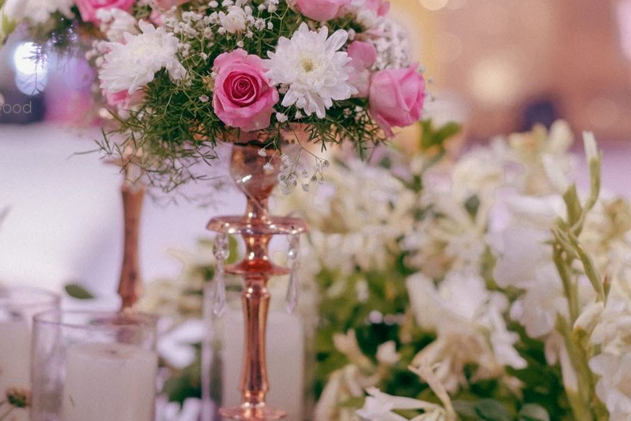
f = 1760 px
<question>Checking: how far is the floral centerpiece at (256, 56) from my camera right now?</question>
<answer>About 1.3 meters</answer>
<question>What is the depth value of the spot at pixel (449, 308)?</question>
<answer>About 1.5 meters</answer>
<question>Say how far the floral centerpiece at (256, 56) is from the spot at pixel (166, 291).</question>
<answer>About 0.6 meters</answer>
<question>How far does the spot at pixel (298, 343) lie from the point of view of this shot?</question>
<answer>About 1.6 meters</answer>
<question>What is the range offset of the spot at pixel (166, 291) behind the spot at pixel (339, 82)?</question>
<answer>About 0.6 meters</answer>
